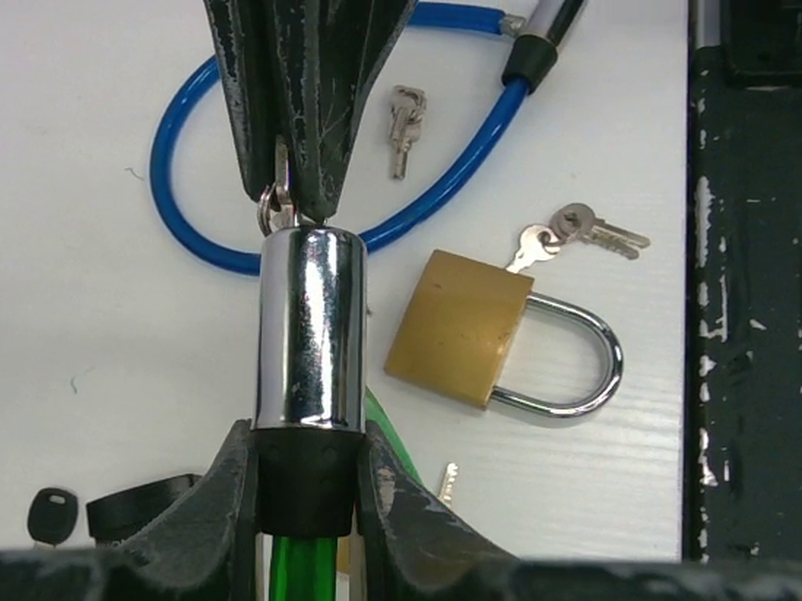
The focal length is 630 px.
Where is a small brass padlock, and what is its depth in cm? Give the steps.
Position in the image: (472, 299)
Opposite edges: (407, 308), (618, 382)
Size in the image = sqrt((618 - 407)^2 + (382 - 308)^2) = 224 px
Actual size: about 9.9 cm
Distance = focal length * actual size / size in the image = 630 * 9.9 / 224 = 27.8 cm
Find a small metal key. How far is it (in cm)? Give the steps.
Position in the image: (576, 222)
Opposite edges: (557, 213), (638, 257)
Size in the image = sqrt((638 - 557)^2 + (257 - 213)^2) = 92 px
Actual size: about 4.3 cm
Distance = focal length * actual size / size in the image = 630 * 4.3 / 92 = 29.4 cm
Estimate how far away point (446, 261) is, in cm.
30.6
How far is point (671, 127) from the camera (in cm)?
31.6
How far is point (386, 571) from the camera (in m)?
0.066
